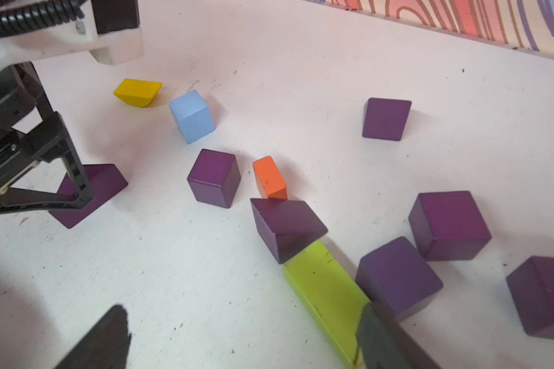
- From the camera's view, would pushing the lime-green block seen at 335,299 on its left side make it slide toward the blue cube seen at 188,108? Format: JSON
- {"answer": "no"}
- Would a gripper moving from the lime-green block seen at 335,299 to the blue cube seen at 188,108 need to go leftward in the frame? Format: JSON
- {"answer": "yes"}
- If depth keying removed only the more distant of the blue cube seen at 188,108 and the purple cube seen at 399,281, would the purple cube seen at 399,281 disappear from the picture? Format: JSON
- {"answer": "no"}
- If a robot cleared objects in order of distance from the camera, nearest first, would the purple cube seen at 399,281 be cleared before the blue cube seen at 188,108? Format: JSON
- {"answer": "yes"}
